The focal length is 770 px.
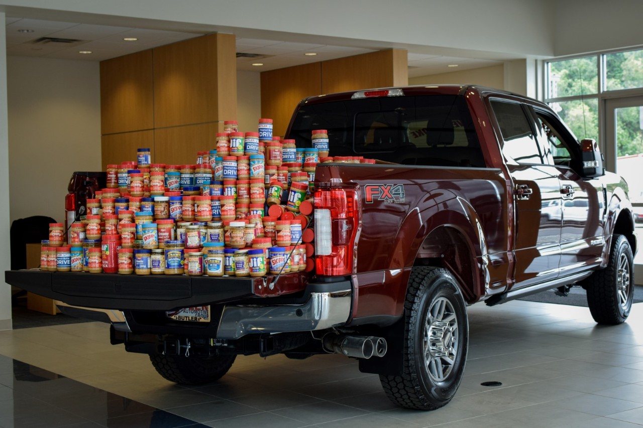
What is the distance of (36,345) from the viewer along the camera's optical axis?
6.56 meters

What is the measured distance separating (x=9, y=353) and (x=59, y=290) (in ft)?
9.04

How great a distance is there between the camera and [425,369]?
388 centimetres

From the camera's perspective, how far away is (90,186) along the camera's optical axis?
436 centimetres

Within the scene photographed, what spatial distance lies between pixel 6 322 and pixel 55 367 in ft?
7.16

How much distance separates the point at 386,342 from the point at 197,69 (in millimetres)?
6789

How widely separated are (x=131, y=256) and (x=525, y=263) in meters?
2.55

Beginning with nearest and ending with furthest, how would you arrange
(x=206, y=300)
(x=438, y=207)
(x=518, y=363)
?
(x=206, y=300) → (x=438, y=207) → (x=518, y=363)

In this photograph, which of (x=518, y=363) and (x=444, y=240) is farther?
(x=518, y=363)

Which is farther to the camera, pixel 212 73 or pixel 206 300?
pixel 212 73

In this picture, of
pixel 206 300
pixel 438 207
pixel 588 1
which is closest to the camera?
pixel 206 300

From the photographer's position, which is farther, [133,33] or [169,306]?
[133,33]

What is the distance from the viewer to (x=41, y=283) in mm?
3881

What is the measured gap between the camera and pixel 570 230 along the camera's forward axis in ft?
18.1

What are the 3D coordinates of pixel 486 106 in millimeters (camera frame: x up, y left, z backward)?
(663, -1014, -4742)

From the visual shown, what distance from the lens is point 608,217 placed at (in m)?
6.24

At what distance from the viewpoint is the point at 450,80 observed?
14625 millimetres

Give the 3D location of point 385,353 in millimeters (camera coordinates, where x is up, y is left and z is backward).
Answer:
(-676, -308, -3725)

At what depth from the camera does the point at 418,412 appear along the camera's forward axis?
13.2ft

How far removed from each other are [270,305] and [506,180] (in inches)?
77.1

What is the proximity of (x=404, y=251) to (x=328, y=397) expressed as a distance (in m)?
1.15

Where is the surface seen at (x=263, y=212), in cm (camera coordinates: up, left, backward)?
(1, 28, -370)

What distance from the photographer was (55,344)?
21.6 feet
